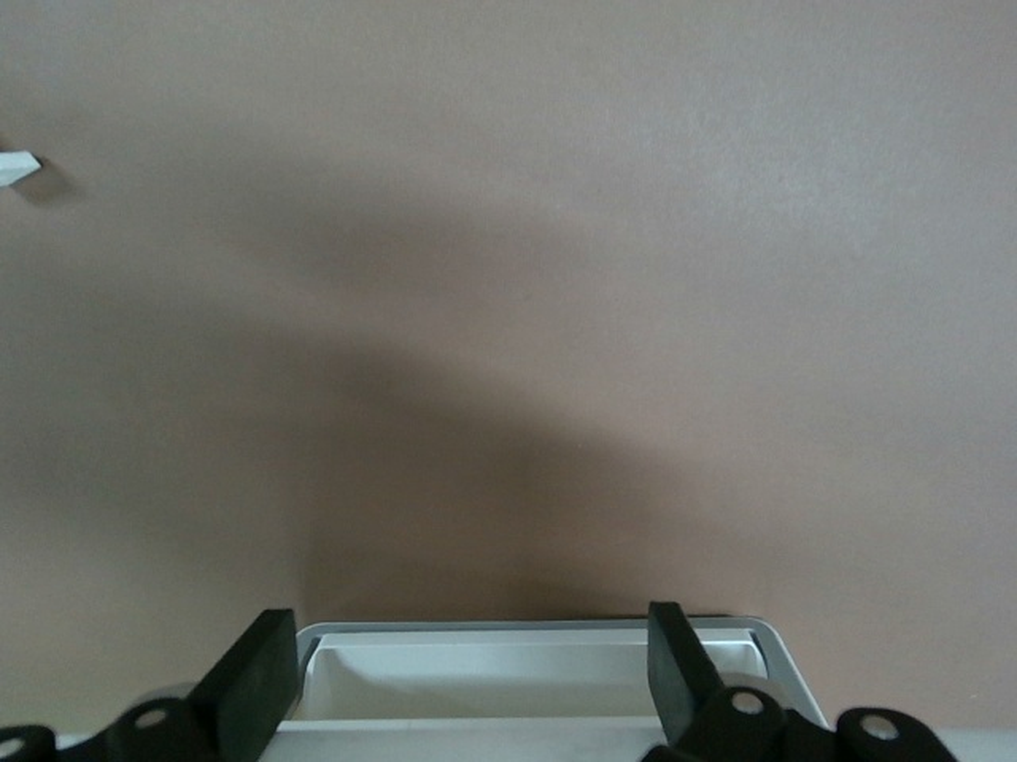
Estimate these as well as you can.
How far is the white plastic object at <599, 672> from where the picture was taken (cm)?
35.1

